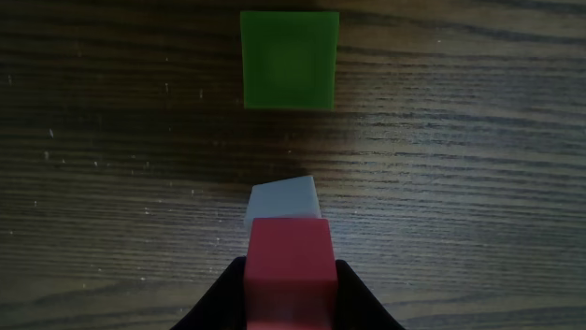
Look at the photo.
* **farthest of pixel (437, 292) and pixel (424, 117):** pixel (437, 292)
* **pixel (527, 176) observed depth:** 4.9 in
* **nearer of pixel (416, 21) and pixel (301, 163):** pixel (416, 21)
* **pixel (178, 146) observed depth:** 4.7 in
